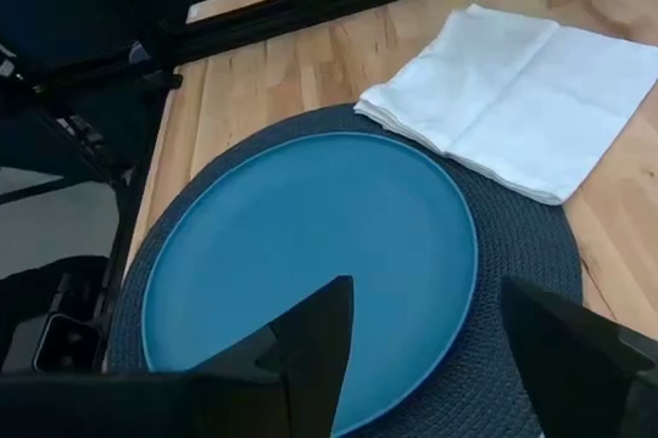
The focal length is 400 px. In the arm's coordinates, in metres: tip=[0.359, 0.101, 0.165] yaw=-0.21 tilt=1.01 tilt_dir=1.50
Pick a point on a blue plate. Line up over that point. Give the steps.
Blue plate: pixel (336, 205)
Spot straight below the gripper: (465, 410)
Offset right in the picture ≈ -0.095 m
Offset up in the picture ≈ 0.170 m
Picture right, in the arm's axes = (cos(yaw), sin(yaw)) = (cos(-0.21), sin(-0.21)) = (0.978, -0.208)
Picture up, in the arm's axes = (-sin(yaw), cos(yaw)) = (0.208, 0.978)
Move = offset right × picture right + offset up × picture up = -0.095 × (0.978, -0.208) + 0.170 × (0.208, 0.978) = (-0.058, 0.186) m
New position = tip + move = (0.359, 0.101) + (-0.058, 0.186) = (0.301, 0.287) m
Distance to move = √((-0.058)² + 0.186²) = 0.195 m
Already lined up (within 0.02 m)? 0.195 ≥ 0.02, so no
